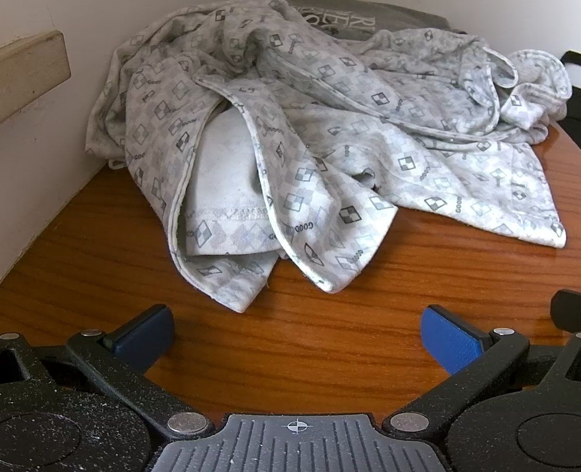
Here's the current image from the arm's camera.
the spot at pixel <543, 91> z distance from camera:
29.3cm
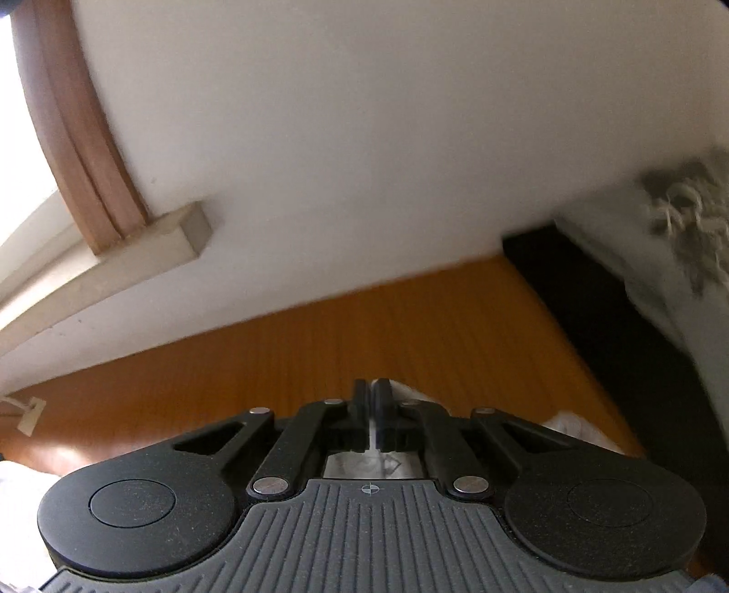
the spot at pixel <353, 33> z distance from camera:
16.2cm
